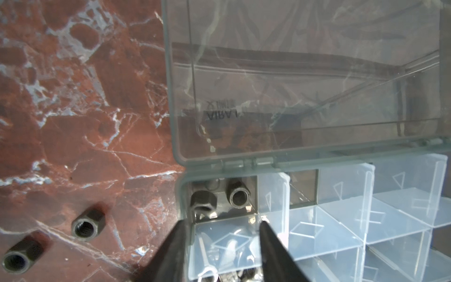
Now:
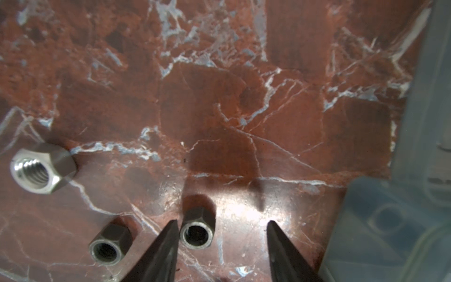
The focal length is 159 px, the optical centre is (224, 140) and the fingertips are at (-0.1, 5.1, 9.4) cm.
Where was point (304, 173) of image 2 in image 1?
[159, 168]
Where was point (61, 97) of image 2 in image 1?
out of view
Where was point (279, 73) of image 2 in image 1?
[119, 111]
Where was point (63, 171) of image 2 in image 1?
out of view
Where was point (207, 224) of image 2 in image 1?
[90, 218]
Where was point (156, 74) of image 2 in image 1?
[35, 126]
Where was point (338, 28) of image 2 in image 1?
[146, 81]
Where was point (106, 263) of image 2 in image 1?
[17, 272]
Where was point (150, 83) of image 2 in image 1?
[32, 132]
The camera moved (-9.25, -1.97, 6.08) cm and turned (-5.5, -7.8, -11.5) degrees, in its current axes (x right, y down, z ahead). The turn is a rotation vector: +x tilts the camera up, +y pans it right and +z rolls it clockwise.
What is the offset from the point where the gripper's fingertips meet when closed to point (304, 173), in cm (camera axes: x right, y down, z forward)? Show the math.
In image 1: (159, 168)
Lens distortion: small
With the camera's turn undone = (159, 168) rotated by (5.5, 7.8, 11.5) degrees = (181, 141)
Parallax in x = 181 - 304 = -123 px
Pixels from centre = 181 - 224 = -43 px
Depth = (focal length × move right - pixels from centre × move ahead) / parallax = (159 × (-9.25) - (-43) × 6.08) / (-123) = (-1470.75 - (-261.44)) / (-123) = -1209.31 / (-123) = 9.8 cm
Right of the camera ≈ 4.9 cm
Down from the camera ≈ 1.9 cm
From the fingertips = (right, down, depth) - fingertips = (4.9, 1.9, 9.8) - (-0.1, 5.1, 9.4) = (5.0, -3.2, 0.4) cm
Between the fingers? no
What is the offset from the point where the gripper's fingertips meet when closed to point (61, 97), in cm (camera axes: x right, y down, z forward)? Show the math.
In image 1: out of view, so can't triangulate
Estimated depth ≈ 8.7 cm
Right of the camera = (x - centre x) × depth / focal length = (61 - 224) × 8.7 / 159 = -8.9 cm
Down from the camera = (y - centre y) × depth / focal length = (97 - 140) × 8.7 / 159 = -2.4 cm
From the fingertips = (right, down, depth) - fingertips = (-8.9, -2.4, 8.7) - (-0.1, 5.1, 9.4) = (-8.8, -7.5, -0.7) cm
Between the fingers? no
